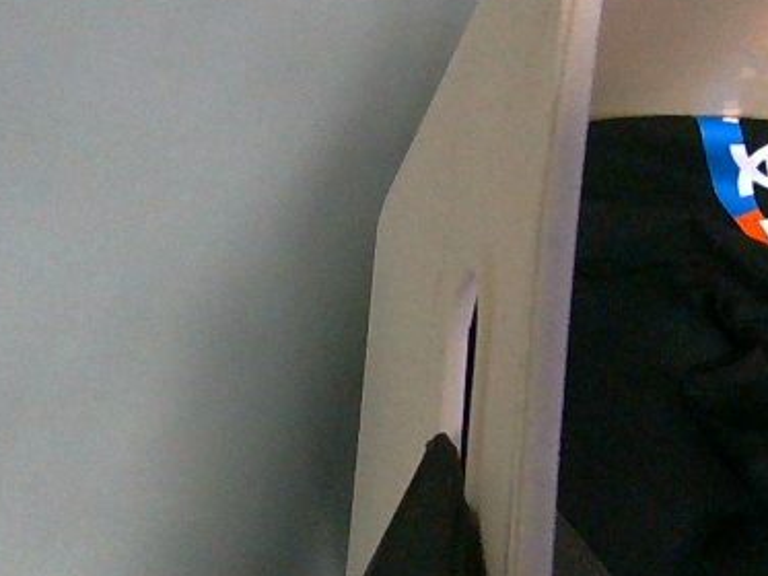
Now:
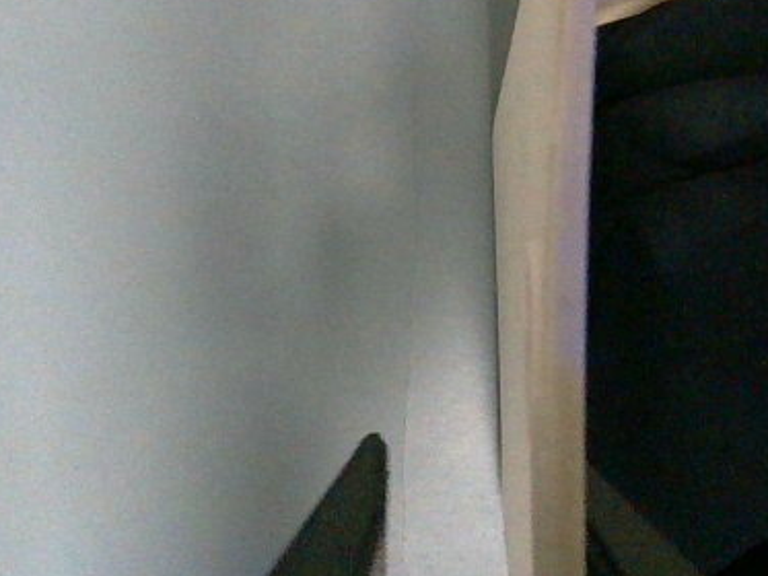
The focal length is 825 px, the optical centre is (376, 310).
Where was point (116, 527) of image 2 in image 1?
out of view
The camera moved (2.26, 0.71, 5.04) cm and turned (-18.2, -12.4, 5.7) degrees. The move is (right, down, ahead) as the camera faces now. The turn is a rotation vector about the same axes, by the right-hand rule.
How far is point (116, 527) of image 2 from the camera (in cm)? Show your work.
In image 1: out of view, so can't triangulate
Depth by eye ≈ 29.8 cm
